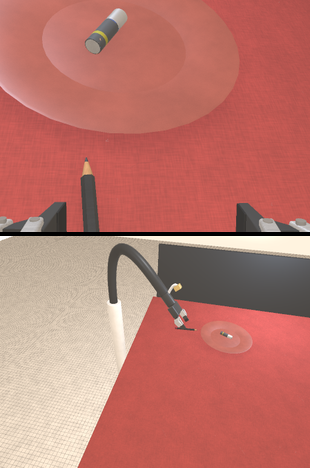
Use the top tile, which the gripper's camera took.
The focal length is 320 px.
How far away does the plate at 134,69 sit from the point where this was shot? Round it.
13 inches
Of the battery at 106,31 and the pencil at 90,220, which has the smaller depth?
The pencil
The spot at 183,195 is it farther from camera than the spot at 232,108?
No
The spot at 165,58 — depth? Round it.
14 inches
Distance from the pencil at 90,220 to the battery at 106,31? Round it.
8 inches
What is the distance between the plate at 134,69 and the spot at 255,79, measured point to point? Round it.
5 inches
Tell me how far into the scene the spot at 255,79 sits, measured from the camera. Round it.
14 inches
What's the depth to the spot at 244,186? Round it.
10 inches
